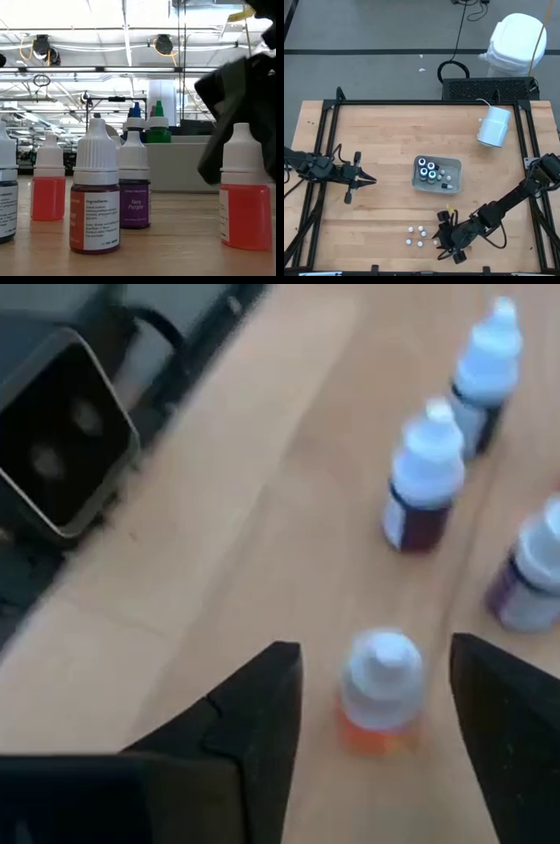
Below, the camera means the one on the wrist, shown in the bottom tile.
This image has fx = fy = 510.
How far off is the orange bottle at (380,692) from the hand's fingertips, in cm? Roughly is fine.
My estimate: 2 centimeters.
